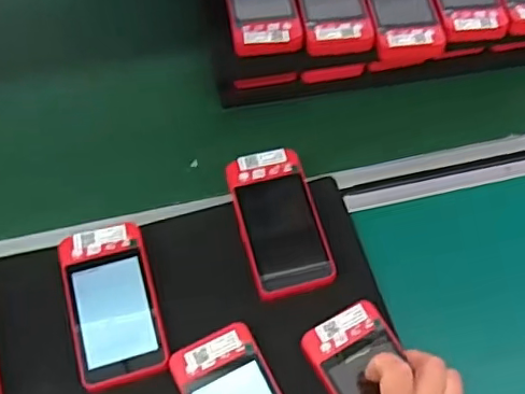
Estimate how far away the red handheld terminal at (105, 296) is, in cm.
45.2
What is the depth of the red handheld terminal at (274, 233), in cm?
49.0
